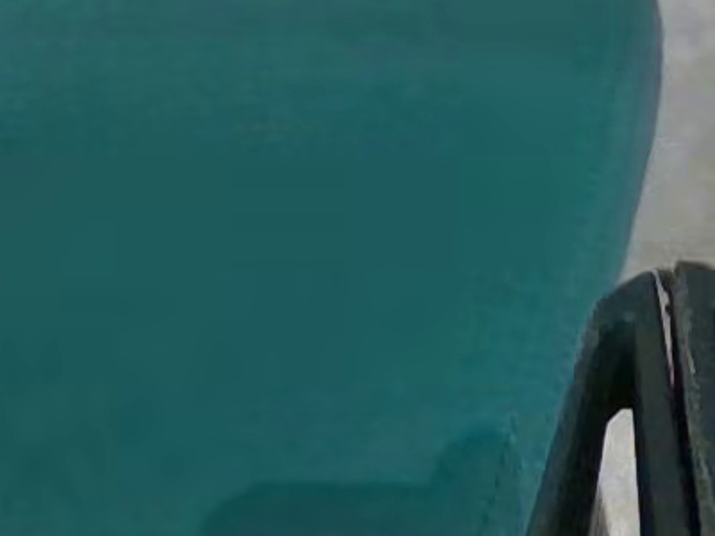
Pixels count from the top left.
Operator: Please report the distance between the lens and pixel (72, 331). (Unit: mm) Roughly is fine. Digits only.
Robot: 264
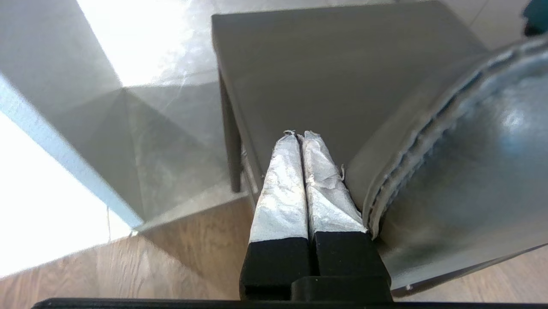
Operator: Please report the distance between the lens and pixel (370, 95). (Unit: mm) Roughly is fine. Digits only.
Robot: 337
